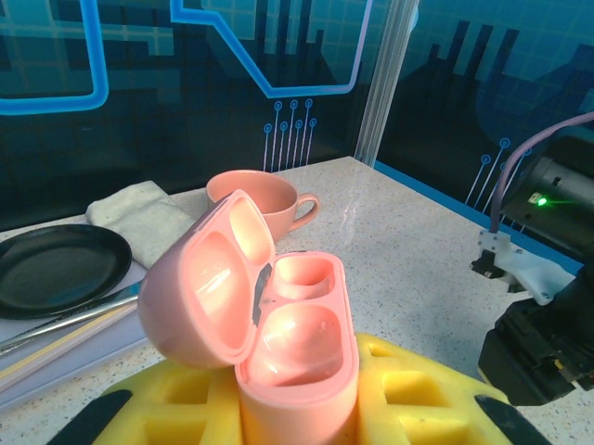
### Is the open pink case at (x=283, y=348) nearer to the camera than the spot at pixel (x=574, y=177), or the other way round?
The open pink case at (x=283, y=348) is in front.

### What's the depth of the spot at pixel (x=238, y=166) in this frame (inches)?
Depth: 25.5 inches.

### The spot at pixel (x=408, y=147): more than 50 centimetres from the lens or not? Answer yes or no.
yes

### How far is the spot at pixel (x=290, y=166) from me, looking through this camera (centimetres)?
Close to 73.1 centimetres.

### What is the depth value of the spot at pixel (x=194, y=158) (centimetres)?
Close to 58.3 centimetres.

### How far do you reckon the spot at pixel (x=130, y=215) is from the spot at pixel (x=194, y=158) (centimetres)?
15.9 centimetres

